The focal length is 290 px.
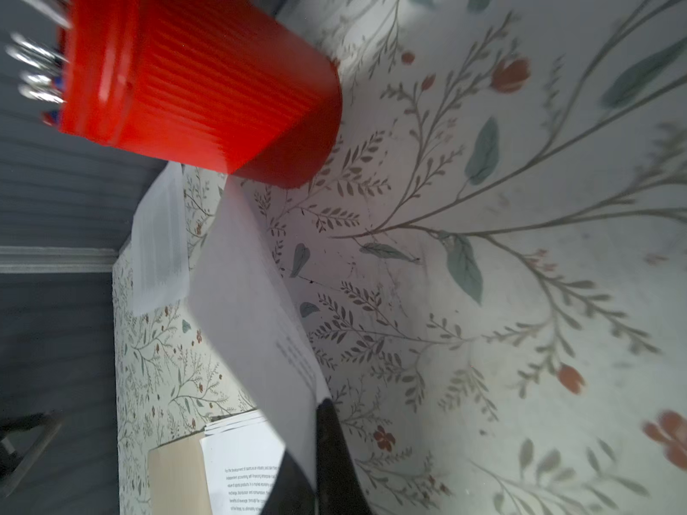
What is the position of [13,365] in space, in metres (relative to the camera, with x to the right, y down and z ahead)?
(-0.721, 0.222, 0.573)

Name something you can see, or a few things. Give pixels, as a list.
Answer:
- file (246,302)

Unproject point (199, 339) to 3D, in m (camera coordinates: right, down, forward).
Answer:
(-0.188, 0.099, 0.364)

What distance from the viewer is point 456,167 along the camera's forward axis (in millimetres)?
162

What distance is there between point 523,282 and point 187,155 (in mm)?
195

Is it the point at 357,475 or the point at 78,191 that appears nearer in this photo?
the point at 357,475

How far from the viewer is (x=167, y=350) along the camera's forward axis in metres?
0.438

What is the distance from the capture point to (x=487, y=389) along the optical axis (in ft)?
0.495

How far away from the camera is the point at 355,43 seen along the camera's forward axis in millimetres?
206

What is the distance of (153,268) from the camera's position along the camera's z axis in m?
0.492

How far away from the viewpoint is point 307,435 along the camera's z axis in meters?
0.076

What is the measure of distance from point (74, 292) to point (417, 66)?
2.993ft

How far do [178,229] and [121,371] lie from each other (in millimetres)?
429

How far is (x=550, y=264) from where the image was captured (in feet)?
0.444

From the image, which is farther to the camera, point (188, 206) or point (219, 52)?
point (188, 206)

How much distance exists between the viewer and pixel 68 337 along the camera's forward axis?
652 mm

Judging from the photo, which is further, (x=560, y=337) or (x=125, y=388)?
(x=125, y=388)

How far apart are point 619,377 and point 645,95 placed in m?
0.101
